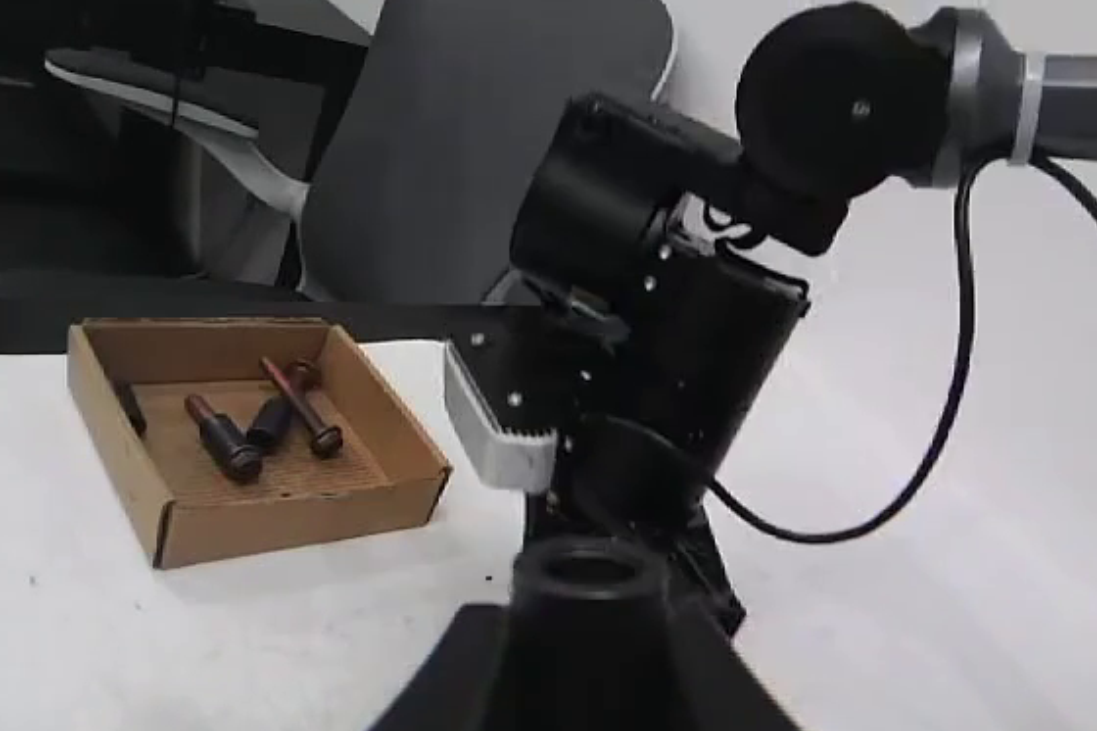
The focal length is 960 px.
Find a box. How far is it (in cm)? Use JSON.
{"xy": [373, 459], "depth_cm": 57.5}
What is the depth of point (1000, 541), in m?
0.79
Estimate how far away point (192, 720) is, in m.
0.39
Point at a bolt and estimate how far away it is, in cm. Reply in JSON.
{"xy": [239, 459], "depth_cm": 51.0}
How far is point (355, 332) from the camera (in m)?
0.71
